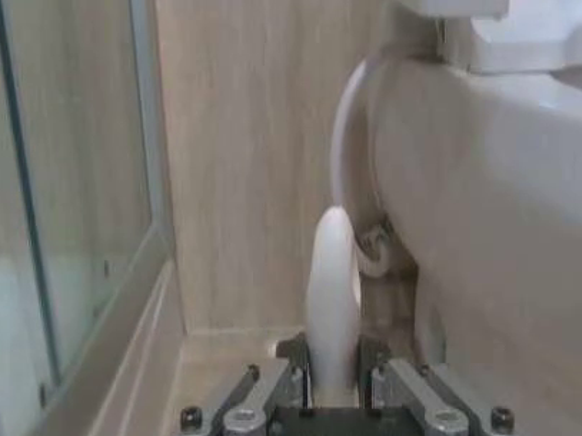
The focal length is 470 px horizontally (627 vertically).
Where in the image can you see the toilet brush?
(333, 290)

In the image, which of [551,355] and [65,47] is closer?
[551,355]

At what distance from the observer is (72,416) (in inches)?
22.08

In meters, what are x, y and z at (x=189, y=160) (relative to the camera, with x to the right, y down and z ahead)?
(-0.181, -0.076, 0.826)

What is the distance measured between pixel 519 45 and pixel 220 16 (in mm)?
511

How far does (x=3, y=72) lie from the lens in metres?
0.427

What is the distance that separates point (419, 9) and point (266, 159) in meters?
0.532

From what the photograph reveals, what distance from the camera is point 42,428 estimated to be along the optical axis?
499 millimetres

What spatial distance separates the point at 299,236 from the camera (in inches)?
34.24

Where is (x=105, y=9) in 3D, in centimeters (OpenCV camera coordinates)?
(-28.1, -23.6, 70.4)

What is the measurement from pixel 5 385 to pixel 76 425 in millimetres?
139

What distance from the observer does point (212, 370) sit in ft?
2.655

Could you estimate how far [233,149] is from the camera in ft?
2.695

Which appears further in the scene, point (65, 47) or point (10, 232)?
point (65, 47)

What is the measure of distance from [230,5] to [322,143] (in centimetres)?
23.6

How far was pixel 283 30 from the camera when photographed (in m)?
0.786

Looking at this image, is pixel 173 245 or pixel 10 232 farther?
pixel 173 245

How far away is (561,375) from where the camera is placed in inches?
14.22
